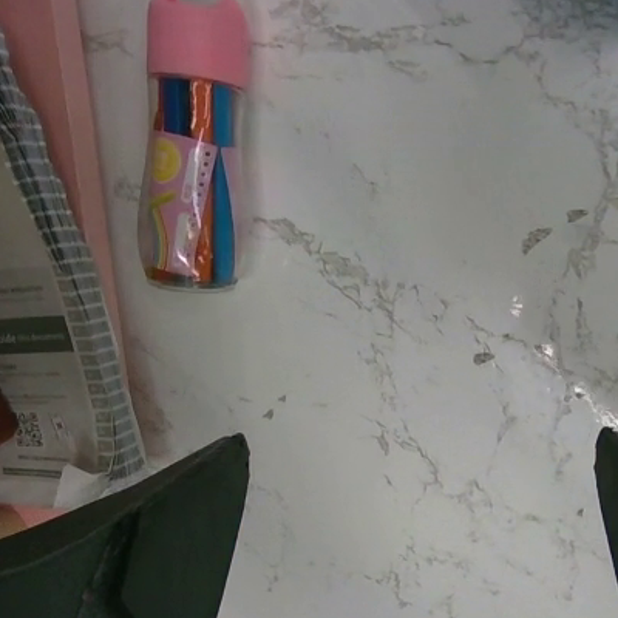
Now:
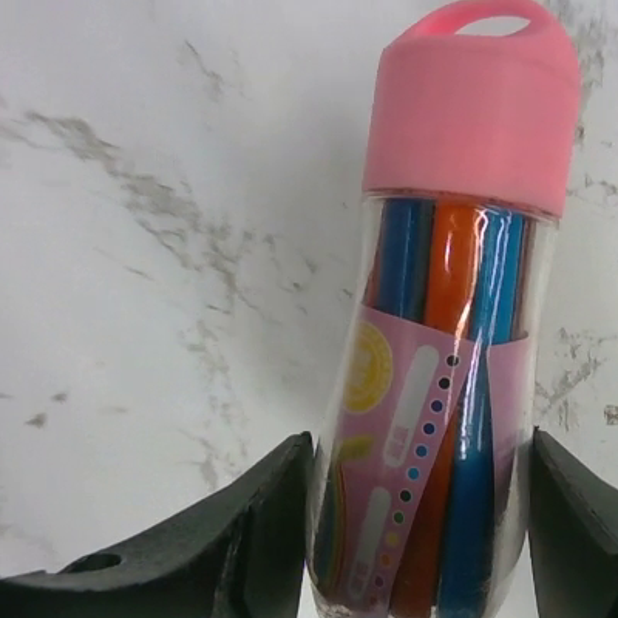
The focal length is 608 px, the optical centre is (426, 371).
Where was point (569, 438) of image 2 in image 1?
out of view
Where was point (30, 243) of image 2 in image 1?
[258, 301]
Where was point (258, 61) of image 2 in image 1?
[401, 172]
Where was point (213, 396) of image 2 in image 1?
[384, 392]
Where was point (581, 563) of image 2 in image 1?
on the gripper
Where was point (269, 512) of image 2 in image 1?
on the gripper
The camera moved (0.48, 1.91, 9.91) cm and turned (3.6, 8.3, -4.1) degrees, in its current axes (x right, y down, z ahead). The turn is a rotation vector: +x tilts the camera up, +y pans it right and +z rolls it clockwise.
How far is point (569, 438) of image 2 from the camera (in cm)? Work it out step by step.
Same point in image 1: out of view, so can't triangulate
Depth by eye ≈ 19.8 cm
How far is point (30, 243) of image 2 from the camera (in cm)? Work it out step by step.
Same point in image 1: (258, 301)
Lens distortion: small
Without the rotation = (258, 301) rotated by (-3.6, -8.3, 4.1) degrees = (164, 321)
Disparity in x = 164 - 30 = 134 px
Pixels from centre = 164 - 426 = -262 px
Depth = (focal length × move right - pixels from centre × move ahead) / disparity = (608 × 0.48 - (-262) × 9.91) / 134 = (291.84 - (-2596.42)) / 134 = 2888.26 / 134 = 21.6 cm
